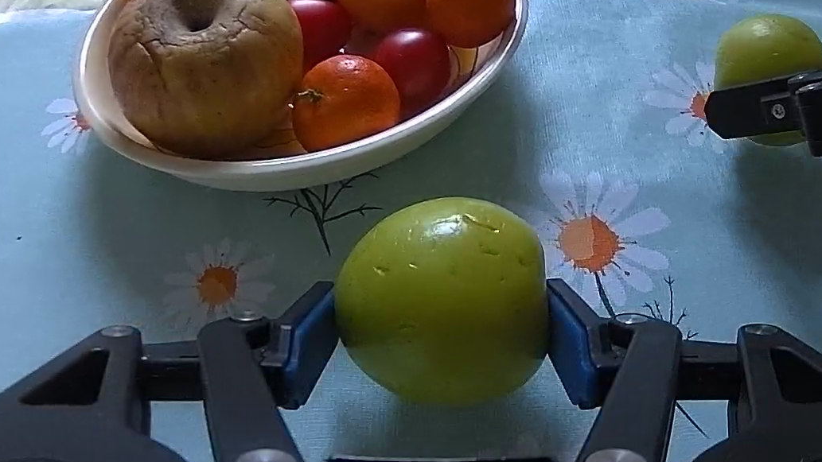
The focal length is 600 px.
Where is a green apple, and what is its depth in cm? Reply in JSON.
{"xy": [442, 308], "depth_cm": 12.1}
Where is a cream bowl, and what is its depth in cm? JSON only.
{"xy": [489, 76], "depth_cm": 20.4}
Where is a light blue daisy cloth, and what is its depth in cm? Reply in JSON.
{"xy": [12, 245], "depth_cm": 19.9}
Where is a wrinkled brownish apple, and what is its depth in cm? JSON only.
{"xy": [201, 56], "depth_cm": 17.8}
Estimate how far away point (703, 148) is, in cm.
23.1
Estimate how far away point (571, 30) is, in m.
0.282
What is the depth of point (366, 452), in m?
0.155
